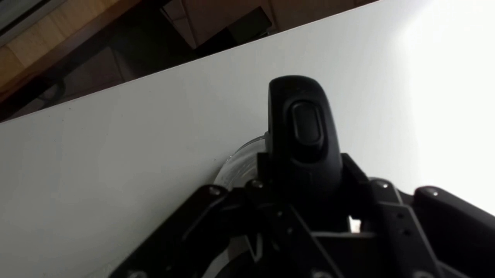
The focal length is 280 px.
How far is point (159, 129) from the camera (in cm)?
36.5
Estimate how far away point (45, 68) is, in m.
0.382
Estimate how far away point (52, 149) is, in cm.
36.7
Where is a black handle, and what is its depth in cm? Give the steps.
Location: (303, 150)
Endpoints: (269, 155), (338, 144)
Size in pixels = sqrt((338 - 269)**2 + (155 - 144)**2) = 70 px
Real size ~ 3.6 cm
Depth = focal length * real size / size in pixels = 280 * 3.6 / 70 = 14.4 cm
